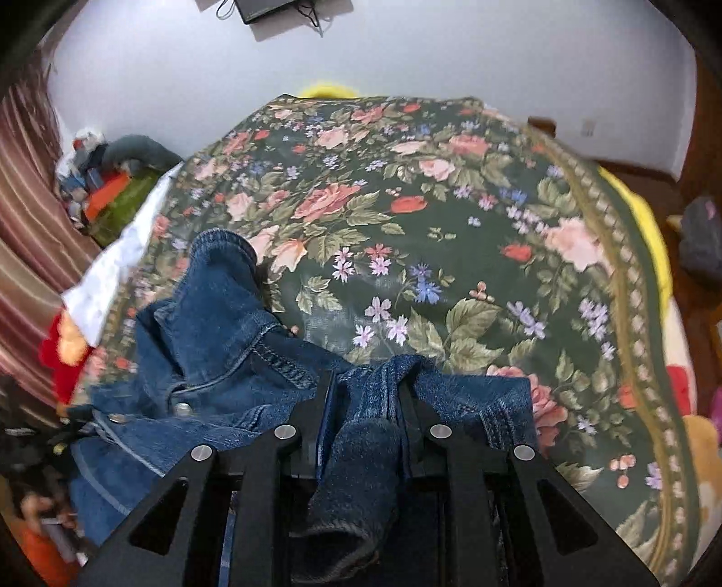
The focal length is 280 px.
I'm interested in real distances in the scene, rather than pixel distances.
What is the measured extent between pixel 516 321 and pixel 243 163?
0.45 metres

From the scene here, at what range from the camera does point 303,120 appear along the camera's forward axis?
422 millimetres

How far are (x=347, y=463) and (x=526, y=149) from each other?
1.087 feet

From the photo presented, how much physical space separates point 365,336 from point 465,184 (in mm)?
162

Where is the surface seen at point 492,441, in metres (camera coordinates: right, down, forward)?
(0.052, 0.057, 0.089)

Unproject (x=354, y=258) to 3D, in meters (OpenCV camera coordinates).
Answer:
(-0.004, -0.022, 0.175)

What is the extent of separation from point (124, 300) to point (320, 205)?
1.319 ft

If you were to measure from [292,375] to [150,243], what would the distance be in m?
0.45

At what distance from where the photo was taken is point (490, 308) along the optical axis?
0.476ft

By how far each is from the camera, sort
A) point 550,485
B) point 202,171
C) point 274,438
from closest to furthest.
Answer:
point 550,485 < point 274,438 < point 202,171

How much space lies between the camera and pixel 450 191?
0.702 feet

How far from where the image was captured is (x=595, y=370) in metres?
0.12

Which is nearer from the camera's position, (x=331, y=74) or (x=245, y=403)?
(x=245, y=403)

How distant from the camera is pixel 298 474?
0.203 feet

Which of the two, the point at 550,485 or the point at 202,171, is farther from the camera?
the point at 202,171

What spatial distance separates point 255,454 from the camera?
6.3 cm

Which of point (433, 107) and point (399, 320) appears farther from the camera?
point (433, 107)

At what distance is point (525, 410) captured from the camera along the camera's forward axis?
9.7cm

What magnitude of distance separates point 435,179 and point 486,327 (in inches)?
5.81

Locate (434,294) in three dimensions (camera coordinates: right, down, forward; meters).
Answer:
(0.041, 0.000, 0.153)

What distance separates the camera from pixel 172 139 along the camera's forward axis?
1098 mm

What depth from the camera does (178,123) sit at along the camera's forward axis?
1.03 meters

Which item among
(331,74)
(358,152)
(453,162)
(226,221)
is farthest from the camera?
(331,74)
